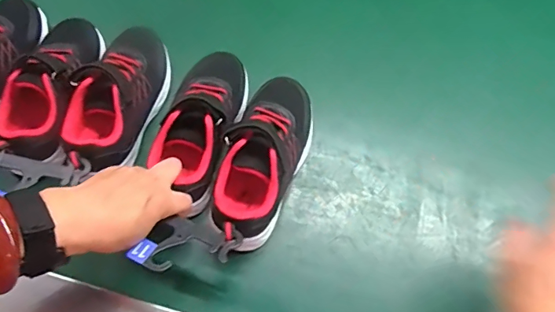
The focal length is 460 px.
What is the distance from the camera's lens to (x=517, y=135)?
73.2 cm

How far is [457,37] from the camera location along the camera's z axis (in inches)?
30.53

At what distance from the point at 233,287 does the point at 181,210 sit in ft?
0.337

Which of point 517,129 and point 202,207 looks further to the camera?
point 517,129

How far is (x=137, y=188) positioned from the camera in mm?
387

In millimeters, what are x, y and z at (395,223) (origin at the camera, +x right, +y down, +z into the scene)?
(123, 71, 500)

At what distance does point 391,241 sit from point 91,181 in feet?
0.996

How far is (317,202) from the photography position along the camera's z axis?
1.648 ft

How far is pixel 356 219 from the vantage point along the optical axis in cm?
49.9

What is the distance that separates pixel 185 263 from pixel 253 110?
172mm

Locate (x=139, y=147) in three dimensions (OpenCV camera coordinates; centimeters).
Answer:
(-15.7, -0.9, 51.3)

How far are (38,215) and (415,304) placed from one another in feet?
1.168

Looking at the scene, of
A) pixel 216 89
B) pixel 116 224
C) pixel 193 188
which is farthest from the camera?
pixel 216 89

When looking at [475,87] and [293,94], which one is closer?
[293,94]

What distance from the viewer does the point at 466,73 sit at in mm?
766

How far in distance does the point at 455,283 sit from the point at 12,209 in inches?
16.11

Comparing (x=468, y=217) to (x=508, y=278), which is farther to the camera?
(x=468, y=217)

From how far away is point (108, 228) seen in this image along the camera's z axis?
35.5cm

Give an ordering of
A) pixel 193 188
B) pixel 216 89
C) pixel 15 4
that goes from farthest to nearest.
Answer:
pixel 15 4 > pixel 216 89 > pixel 193 188

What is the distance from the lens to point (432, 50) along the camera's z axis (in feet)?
2.551

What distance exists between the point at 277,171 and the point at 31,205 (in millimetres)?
217

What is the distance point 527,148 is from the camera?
0.724m

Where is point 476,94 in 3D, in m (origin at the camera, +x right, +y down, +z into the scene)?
(0.316, -0.097, 0.760)
